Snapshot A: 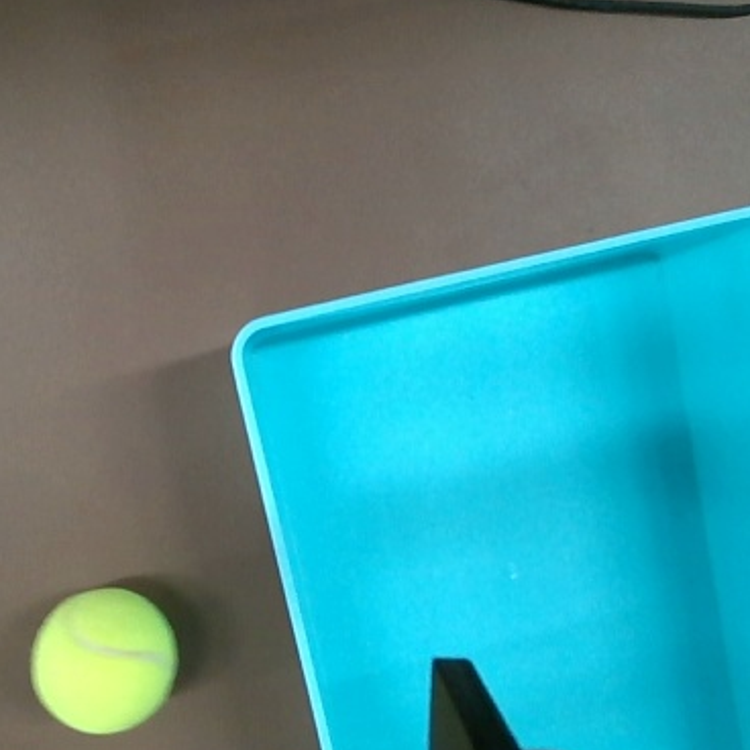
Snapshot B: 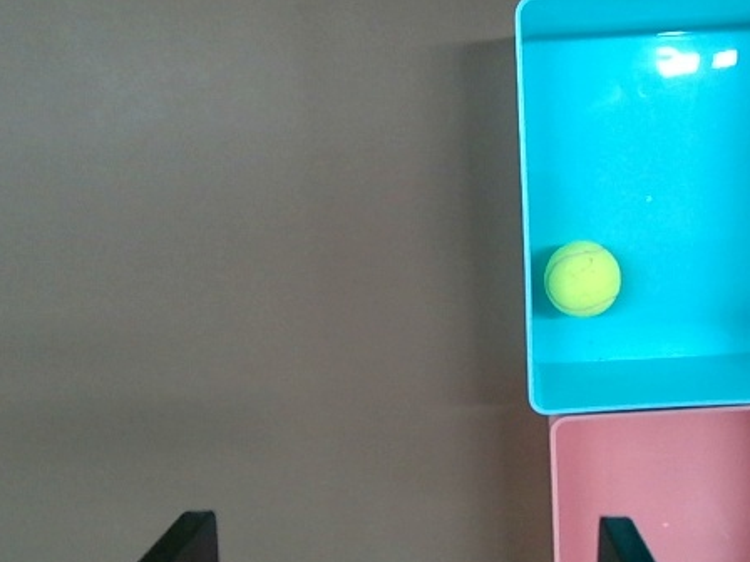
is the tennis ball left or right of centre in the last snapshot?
Right.
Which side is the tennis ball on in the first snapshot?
Left.
